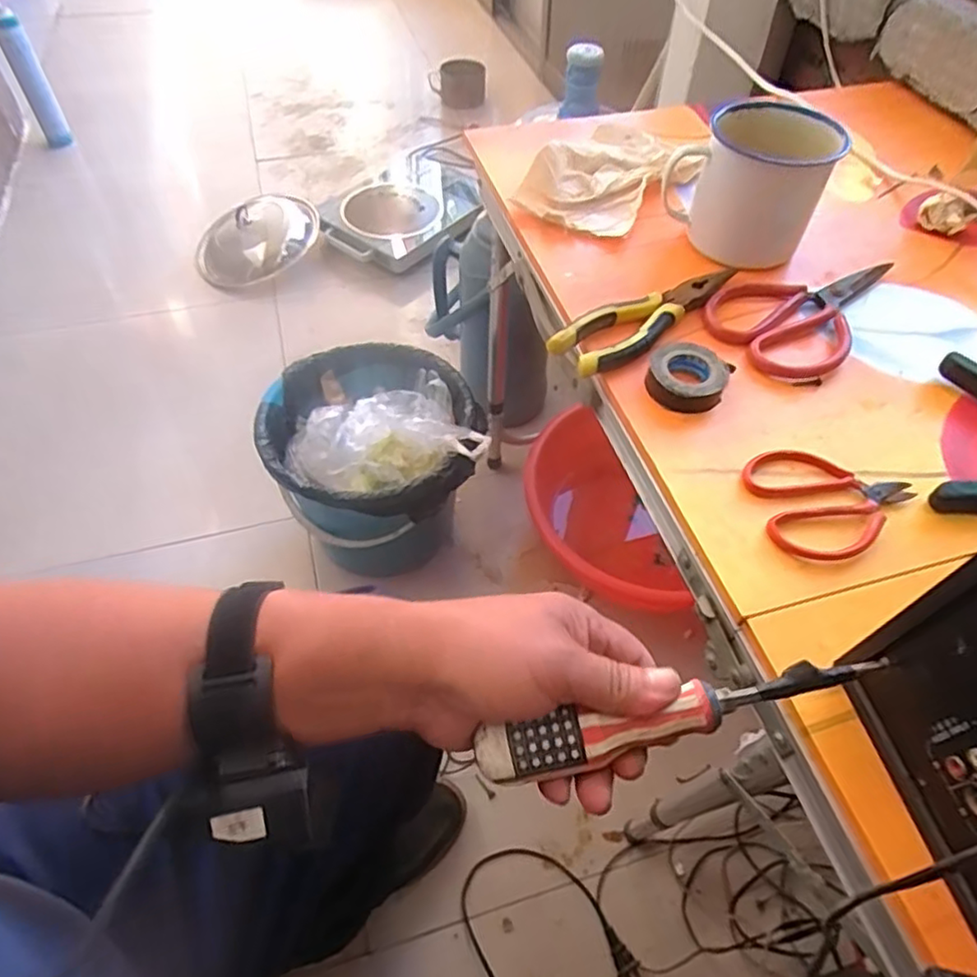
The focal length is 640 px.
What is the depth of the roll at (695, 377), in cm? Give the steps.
Edges: (647, 369), (734, 369)
Actual size across the view ≈ 6.3 cm
Size in pixels = 734 − 647 = 87 px
Distance from the camera = focal length × actual size / size in pixels = 640 × 6.3 / 87 = 46.3 cm
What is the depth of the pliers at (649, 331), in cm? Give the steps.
Edges: (554, 355), (727, 269)
Actual size across the view ≈ 15.0 cm
Size in pixels = √((727 − 554)² + (355 − 269)²) = 193 px
Distance from the camera = focal length × actual size / size in pixels = 640 × 15.0 / 193 = 49.7 cm
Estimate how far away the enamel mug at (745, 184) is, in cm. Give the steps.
Edges: (791, 103), (707, 258)
Actual size across the view ≈ 14.9 cm
Size in pixels = √((791 − 707)² + (258 − 103)²) = 176 px
Distance from the camera = focal length × actual size / size in pixels = 640 × 14.9 / 176 = 54.2 cm
